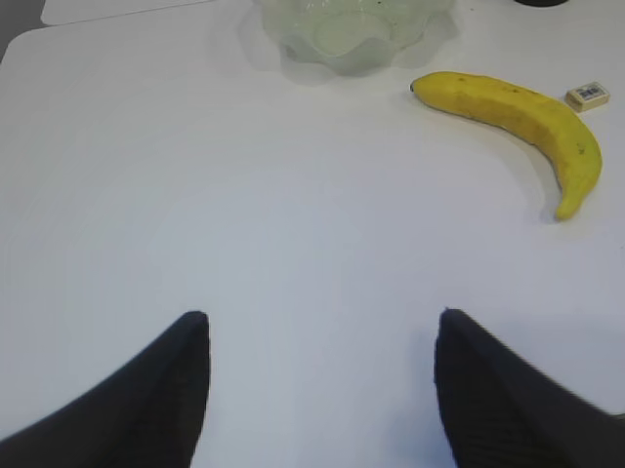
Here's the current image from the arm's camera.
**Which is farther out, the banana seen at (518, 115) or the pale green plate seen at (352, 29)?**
pale green plate

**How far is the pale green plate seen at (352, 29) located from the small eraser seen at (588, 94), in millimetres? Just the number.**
265

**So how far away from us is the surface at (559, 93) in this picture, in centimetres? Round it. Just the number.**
48

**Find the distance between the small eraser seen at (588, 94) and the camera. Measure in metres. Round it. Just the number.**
0.46

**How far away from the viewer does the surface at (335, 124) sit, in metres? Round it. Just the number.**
0.48

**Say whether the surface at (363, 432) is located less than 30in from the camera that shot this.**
Yes.

